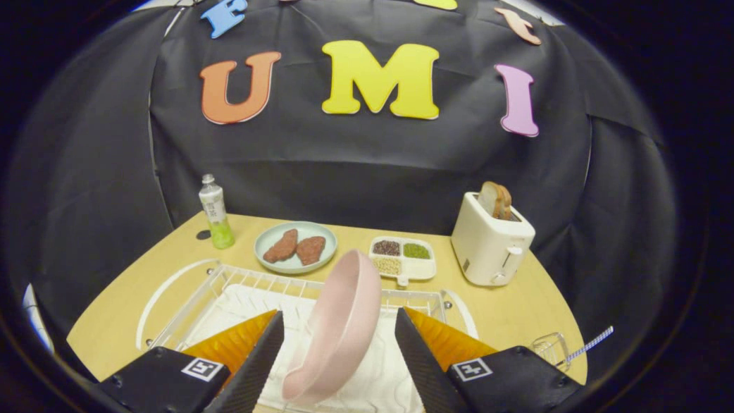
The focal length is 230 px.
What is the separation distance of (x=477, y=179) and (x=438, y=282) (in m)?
0.427

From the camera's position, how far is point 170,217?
0.703 metres

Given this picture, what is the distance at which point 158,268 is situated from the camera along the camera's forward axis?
372mm

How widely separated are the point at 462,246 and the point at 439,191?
0.834 feet

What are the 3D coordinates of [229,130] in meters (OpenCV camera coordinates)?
(-0.454, -0.312, 0.631)

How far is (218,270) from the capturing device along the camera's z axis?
0.329m

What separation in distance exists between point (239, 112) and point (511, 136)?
0.909m

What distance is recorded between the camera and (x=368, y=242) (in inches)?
23.99

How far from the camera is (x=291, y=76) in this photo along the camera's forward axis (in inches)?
22.53

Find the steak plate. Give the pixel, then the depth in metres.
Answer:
[289,247], 0.514 metres

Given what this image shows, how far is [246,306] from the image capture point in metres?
0.325

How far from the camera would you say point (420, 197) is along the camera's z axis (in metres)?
0.720

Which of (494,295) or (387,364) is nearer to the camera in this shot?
(387,364)

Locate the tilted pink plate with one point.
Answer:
[337, 325]

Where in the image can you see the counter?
(506, 311)

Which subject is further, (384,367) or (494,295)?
(494,295)

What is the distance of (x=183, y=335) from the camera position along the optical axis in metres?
0.218

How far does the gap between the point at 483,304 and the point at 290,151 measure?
71.2cm

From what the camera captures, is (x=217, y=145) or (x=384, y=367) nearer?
(x=384, y=367)

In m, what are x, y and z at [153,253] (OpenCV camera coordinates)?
(-0.610, 0.138, 0.419)

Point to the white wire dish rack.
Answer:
(238, 280)
